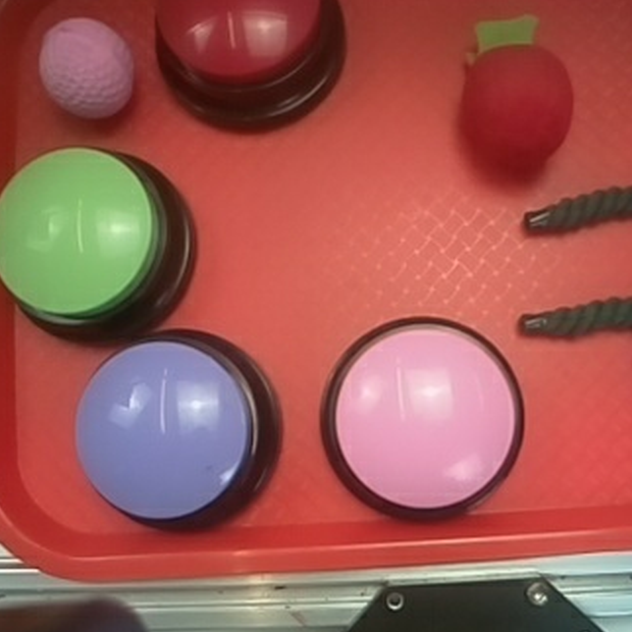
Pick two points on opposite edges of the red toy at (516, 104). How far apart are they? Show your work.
Real span ≈ 7.4 cm
Edges: (503, 180), (532, 17)
Span in pixels = √((532 - 503)² + (180 - 17)²) = 166 px
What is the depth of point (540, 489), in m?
0.286
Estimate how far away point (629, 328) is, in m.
0.289
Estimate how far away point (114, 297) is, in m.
0.260
